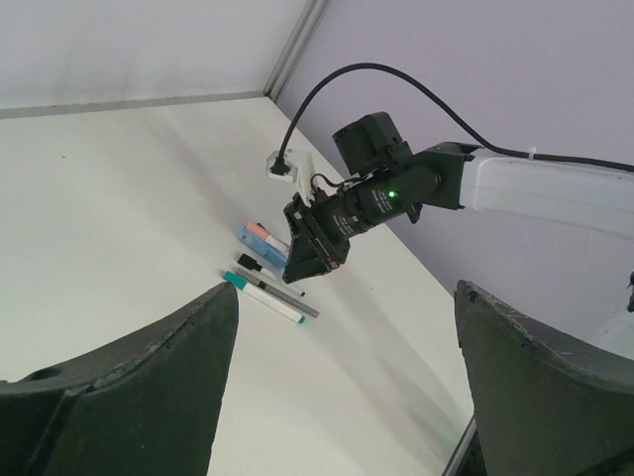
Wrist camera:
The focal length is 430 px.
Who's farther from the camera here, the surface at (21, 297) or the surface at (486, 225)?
It would be the surface at (486, 225).
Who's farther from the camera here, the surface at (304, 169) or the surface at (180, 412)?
It would be the surface at (304, 169).
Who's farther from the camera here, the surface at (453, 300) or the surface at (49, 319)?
It would be the surface at (453, 300).
